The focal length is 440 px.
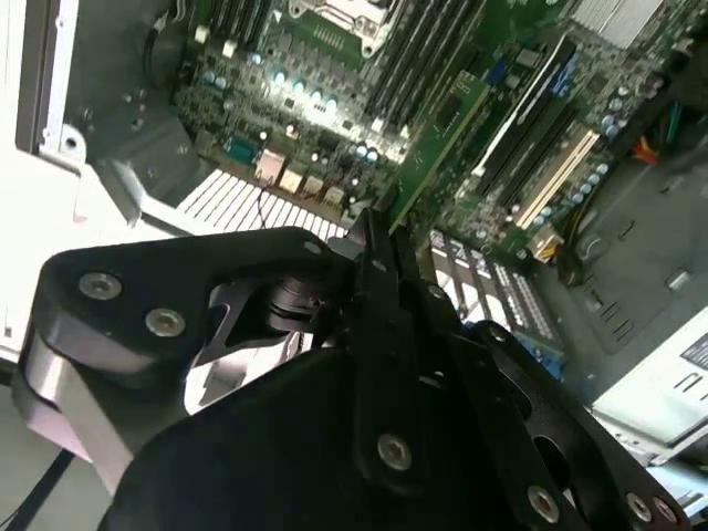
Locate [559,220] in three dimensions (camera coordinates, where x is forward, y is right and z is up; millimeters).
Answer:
(362, 172, 35)

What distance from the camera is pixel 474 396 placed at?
0.271ft

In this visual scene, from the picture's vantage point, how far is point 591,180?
335 millimetres

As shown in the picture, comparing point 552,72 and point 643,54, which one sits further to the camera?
point 643,54

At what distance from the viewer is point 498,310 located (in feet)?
1.011

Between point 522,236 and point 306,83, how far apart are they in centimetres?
21.5

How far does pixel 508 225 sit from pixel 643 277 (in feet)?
0.383

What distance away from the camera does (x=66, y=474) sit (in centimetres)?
158.5

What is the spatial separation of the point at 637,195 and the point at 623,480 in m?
0.282

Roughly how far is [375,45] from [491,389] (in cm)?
28.1

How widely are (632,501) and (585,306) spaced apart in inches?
9.99

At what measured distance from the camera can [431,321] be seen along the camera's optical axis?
0.111 metres

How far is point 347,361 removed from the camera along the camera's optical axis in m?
0.084

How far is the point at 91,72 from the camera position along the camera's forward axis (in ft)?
0.721

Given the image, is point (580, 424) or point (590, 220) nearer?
point (580, 424)

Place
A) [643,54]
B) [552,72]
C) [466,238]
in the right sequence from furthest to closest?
[466,238] > [643,54] > [552,72]

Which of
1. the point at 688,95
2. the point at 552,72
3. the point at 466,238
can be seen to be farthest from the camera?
the point at 466,238

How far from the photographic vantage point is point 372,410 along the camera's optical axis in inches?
2.73

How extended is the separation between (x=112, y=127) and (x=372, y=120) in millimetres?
169

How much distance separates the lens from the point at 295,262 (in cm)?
10.5

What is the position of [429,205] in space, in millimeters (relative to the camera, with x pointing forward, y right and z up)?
(316, 56, 42)

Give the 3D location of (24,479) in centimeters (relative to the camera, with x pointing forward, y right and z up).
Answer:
(162.3, -122.6, -81.1)

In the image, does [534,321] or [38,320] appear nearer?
[38,320]
